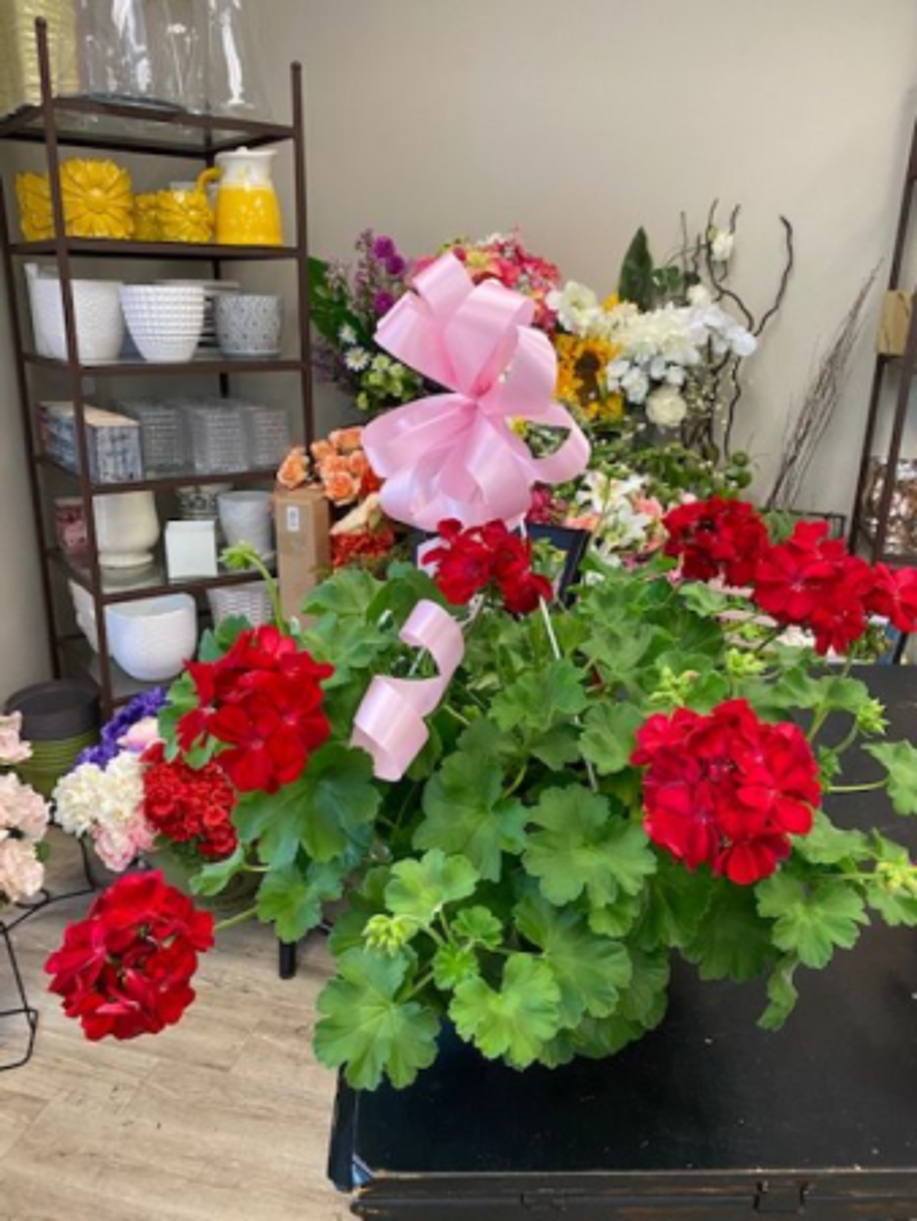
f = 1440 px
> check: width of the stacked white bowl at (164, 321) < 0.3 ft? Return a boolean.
False
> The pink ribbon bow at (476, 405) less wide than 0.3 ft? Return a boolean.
False
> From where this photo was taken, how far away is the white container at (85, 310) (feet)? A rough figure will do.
Around 8 ft.
